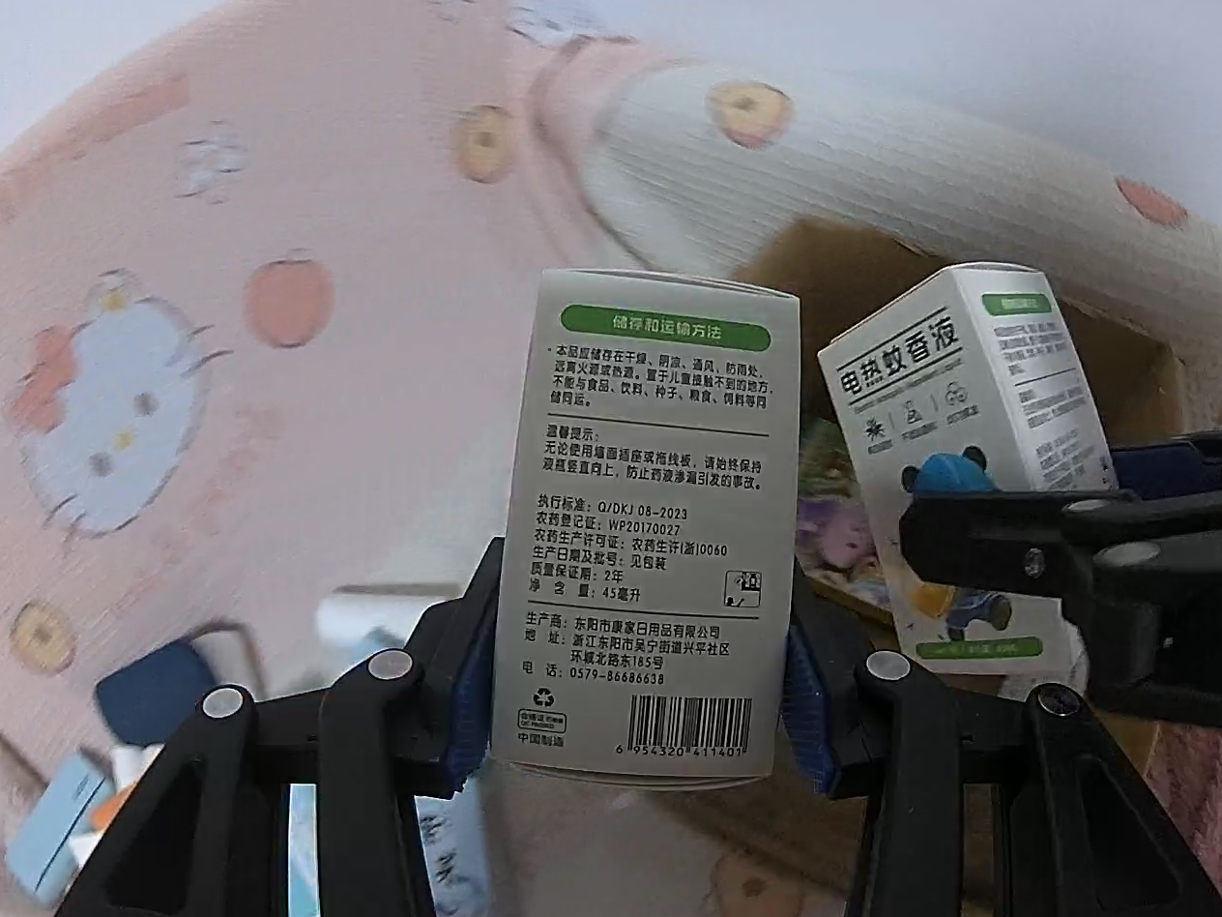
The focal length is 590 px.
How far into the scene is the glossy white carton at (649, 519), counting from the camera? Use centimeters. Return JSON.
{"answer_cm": 10.2}
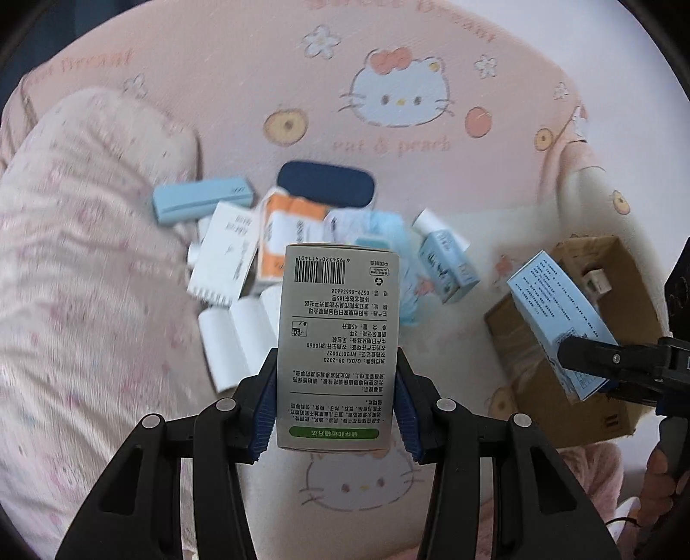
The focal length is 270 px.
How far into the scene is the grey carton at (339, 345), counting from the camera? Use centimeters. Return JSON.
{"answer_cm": 10.4}
